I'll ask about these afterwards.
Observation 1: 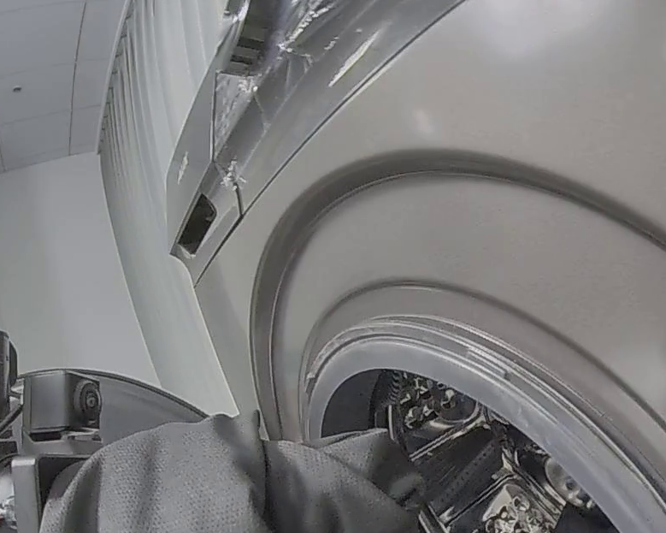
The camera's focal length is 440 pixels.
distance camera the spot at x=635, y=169 94 mm.
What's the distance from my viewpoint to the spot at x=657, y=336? 97 mm.
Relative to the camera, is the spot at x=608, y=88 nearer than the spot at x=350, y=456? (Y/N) Y.
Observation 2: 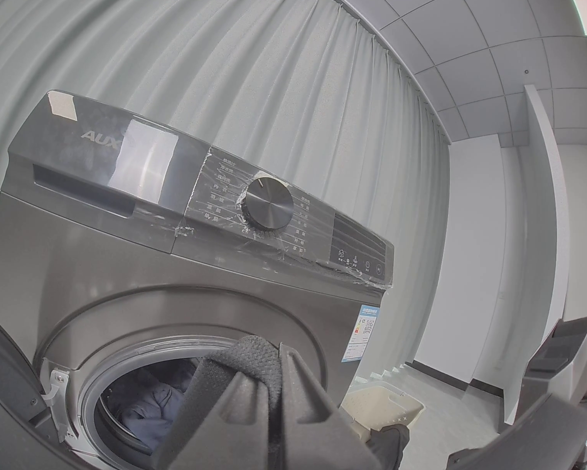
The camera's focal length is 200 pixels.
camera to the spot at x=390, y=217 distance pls 1329 mm.
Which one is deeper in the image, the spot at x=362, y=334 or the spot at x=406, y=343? The spot at x=406, y=343.
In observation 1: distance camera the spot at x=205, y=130 336 mm.
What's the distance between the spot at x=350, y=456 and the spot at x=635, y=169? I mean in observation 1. 152 mm.
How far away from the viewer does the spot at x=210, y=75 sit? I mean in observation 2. 646 mm.
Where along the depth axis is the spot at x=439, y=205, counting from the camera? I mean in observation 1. 163 mm.
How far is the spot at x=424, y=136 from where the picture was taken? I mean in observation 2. 1790 mm.
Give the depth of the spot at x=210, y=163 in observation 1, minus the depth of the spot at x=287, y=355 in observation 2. 239 mm.
